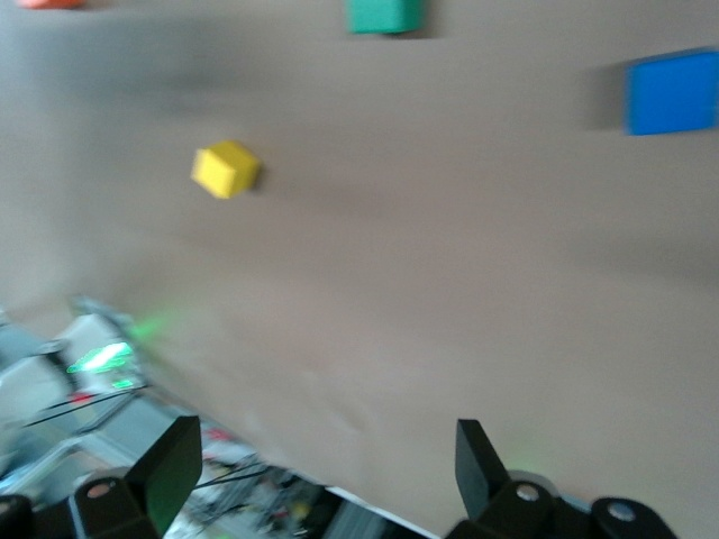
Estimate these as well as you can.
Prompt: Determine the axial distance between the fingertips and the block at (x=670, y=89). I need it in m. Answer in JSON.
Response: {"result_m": 0.150}

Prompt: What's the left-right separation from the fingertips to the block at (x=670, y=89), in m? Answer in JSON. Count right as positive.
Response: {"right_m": 0.223}

